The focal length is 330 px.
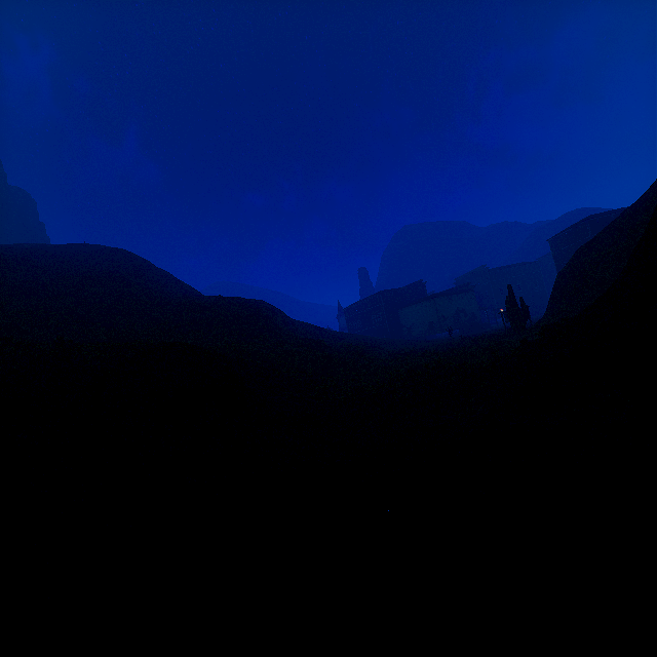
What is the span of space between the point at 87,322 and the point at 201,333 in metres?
7.65

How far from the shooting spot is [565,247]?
45781mm

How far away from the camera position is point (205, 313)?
30.0 m

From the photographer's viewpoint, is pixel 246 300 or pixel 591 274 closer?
pixel 591 274

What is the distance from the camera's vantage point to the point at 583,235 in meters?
42.0

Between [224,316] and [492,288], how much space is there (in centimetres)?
5960

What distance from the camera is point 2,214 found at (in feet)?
232

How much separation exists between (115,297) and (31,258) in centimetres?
1487

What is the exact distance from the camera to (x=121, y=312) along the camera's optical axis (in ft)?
87.3

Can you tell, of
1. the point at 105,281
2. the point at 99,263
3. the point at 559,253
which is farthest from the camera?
the point at 559,253

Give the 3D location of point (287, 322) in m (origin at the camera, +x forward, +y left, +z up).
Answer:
(40.66, 5.02, 0.70)

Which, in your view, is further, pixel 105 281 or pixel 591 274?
pixel 105 281

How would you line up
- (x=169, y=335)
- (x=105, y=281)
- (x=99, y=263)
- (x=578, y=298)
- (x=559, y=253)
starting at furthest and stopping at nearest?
(x=559, y=253) → (x=99, y=263) → (x=105, y=281) → (x=169, y=335) → (x=578, y=298)

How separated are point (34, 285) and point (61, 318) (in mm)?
7986

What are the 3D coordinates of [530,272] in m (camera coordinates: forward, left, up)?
(70.44, -43.25, 12.00)

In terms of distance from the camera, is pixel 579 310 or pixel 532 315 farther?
pixel 532 315

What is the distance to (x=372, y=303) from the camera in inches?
2697

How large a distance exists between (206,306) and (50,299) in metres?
11.7

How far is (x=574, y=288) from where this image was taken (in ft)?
72.0

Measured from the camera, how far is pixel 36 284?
27.4m

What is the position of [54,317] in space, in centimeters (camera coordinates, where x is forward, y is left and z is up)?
(2247, 1871, 74)

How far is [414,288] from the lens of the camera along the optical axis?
6938 centimetres

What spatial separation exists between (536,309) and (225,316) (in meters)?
67.0
